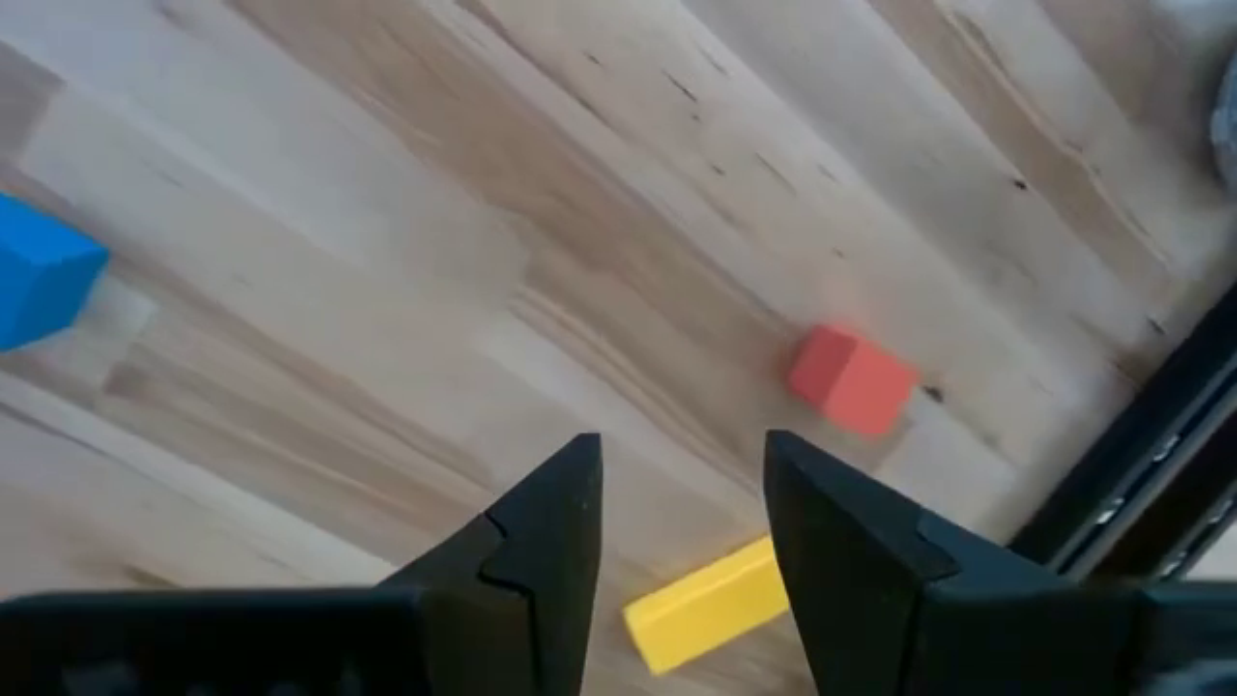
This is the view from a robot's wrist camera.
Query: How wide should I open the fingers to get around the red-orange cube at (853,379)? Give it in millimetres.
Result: 41 mm
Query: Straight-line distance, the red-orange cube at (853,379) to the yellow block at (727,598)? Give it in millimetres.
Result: 105 mm
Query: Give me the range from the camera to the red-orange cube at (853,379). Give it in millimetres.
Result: 223 mm
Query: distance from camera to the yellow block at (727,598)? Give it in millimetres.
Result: 256 mm
